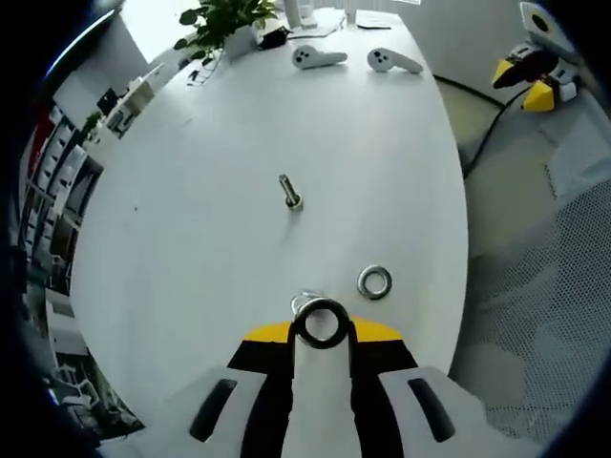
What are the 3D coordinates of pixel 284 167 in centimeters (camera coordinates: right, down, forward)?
(-5.0, -9.2, 27.1)

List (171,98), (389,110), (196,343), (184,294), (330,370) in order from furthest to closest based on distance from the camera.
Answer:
1. (171,98)
2. (389,110)
3. (184,294)
4. (196,343)
5. (330,370)

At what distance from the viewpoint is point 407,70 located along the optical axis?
33.2 cm

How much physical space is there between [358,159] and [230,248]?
206 millimetres

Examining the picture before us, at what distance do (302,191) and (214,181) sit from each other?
0.495 ft

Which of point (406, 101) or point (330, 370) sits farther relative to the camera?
point (406, 101)

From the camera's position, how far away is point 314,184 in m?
0.255

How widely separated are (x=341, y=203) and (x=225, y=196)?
0.546 ft

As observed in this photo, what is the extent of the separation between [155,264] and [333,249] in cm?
29.4

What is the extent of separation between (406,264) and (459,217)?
102 mm

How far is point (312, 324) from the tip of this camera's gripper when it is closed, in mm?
90

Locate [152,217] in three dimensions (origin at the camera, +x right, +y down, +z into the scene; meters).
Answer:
(-0.318, -0.030, 0.287)

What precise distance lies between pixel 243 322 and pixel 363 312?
5.40 inches

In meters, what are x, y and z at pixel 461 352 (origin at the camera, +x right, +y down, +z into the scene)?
(0.185, 0.156, 0.179)

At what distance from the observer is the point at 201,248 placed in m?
0.248

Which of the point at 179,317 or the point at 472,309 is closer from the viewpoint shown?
the point at 472,309

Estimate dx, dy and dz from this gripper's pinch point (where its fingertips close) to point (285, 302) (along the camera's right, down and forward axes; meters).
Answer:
(-0.034, 0.027, 0.088)

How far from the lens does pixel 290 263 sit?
226 mm

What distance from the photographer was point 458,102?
1270 mm

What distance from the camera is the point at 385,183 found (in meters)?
0.243

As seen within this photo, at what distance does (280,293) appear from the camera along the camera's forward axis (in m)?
0.216

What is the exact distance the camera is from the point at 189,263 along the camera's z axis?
0.799 feet

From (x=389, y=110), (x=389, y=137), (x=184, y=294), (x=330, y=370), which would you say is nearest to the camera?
(x=330, y=370)

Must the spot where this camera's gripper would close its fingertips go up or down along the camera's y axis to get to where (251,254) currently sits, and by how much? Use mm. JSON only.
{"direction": "up", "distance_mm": 24}

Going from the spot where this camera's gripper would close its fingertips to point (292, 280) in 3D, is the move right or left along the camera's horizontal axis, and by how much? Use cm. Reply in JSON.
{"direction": "left", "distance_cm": 2.7}

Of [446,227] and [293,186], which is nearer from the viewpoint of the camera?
[446,227]

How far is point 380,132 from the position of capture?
273mm
